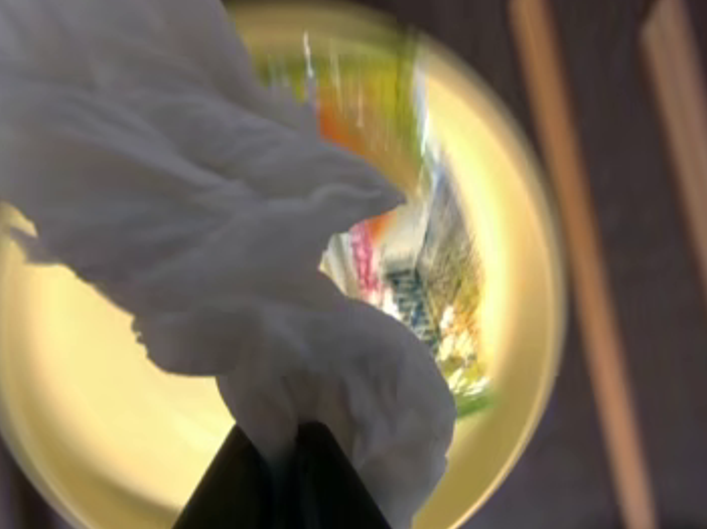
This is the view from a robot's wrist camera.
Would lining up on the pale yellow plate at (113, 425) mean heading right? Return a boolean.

False

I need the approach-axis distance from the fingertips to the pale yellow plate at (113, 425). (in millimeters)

89 mm ahead.

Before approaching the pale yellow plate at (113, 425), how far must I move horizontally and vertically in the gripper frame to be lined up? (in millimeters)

It's 50 mm to the left and 78 mm down in the gripper's frame.

